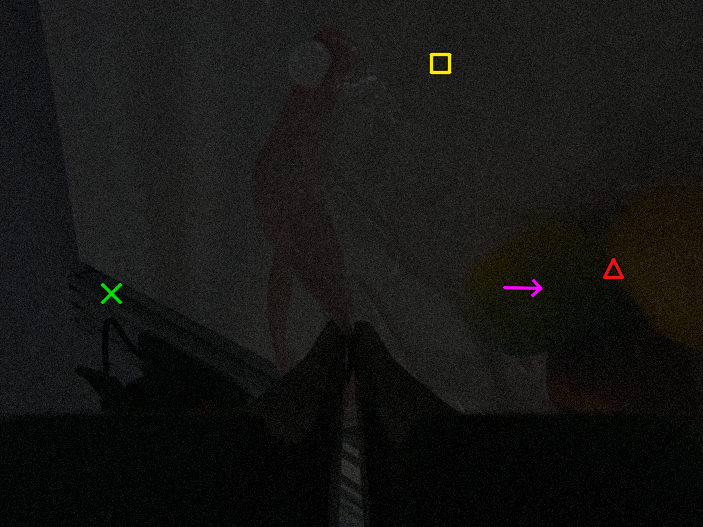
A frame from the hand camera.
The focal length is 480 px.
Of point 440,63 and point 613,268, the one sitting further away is point 440,63.
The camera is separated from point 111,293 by 67.8 cm.
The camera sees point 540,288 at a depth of 26.4 cm.
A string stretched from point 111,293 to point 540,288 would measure 60.6 cm.
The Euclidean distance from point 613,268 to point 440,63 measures 15.6 cm.
